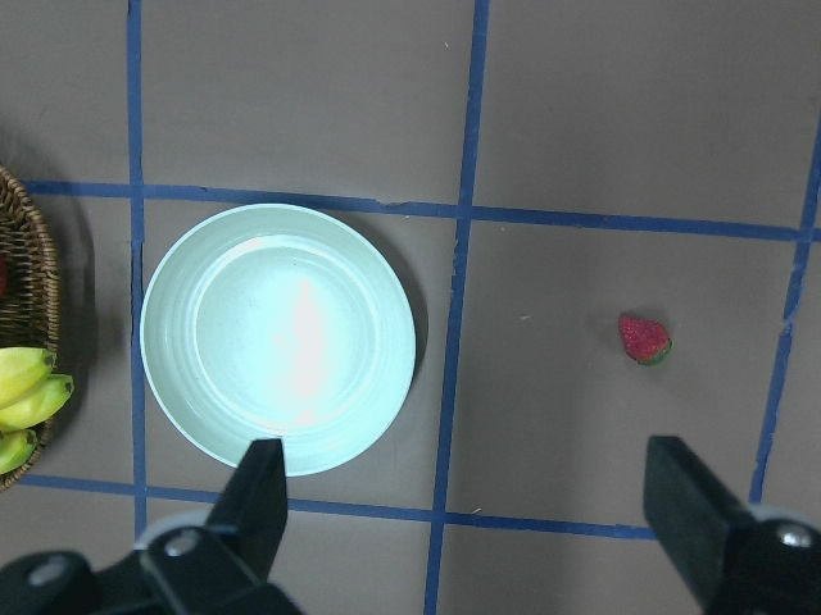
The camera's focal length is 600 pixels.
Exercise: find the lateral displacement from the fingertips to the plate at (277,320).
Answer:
122mm left
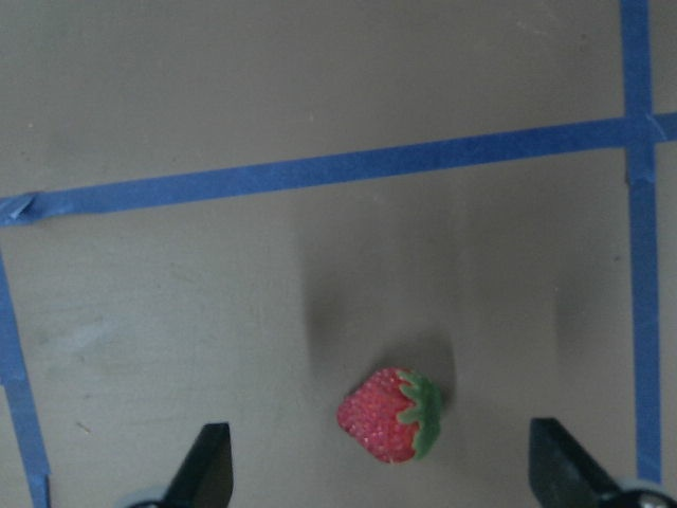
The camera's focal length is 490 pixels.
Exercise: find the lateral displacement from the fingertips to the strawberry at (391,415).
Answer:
5mm right
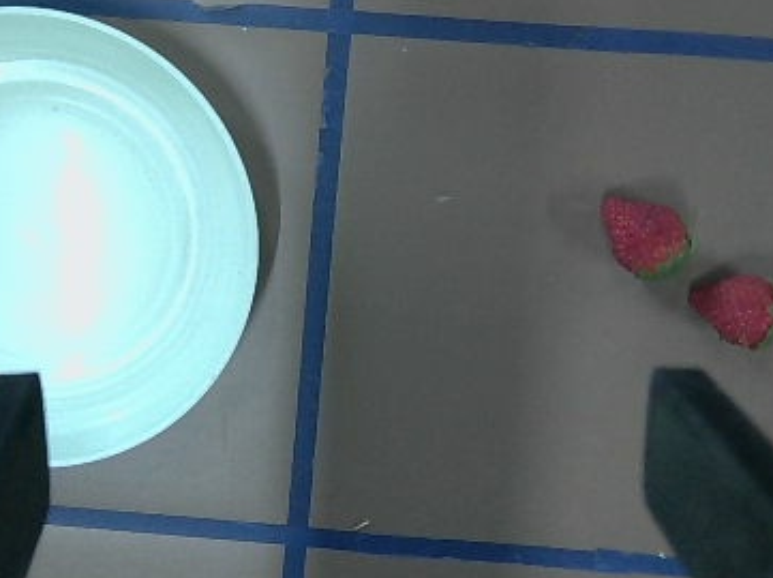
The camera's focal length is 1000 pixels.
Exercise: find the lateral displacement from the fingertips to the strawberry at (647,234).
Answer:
135mm right
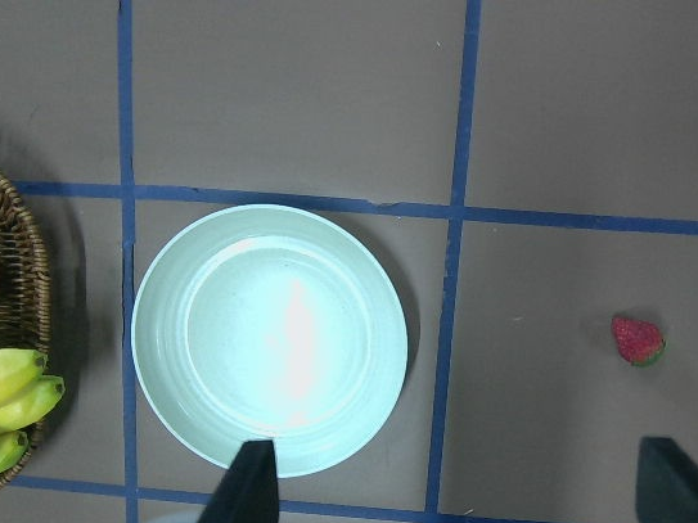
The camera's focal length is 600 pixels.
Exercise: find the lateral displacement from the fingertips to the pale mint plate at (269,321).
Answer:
122mm left
